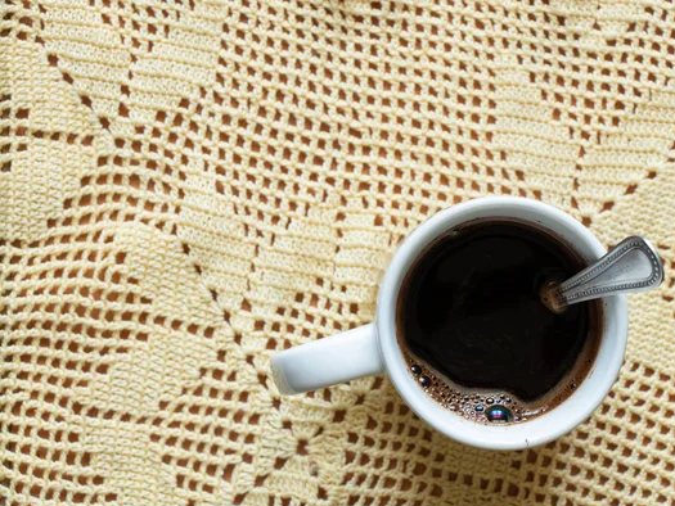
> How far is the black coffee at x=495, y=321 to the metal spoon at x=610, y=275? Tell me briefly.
Approximately 2.2 in.
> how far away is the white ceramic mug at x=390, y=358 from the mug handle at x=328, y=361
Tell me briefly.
My estimate is 0.8 in.
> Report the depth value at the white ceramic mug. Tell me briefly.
18.6 in, roughly.
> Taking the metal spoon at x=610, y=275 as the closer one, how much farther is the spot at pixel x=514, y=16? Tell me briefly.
Roughly 2.9 in farther from the camera.
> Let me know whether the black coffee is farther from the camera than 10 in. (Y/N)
Y.
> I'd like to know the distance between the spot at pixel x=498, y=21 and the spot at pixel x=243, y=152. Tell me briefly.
The distance is about 4.2 in.
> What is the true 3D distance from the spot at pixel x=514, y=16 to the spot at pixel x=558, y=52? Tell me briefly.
Approximately 0.8 in.
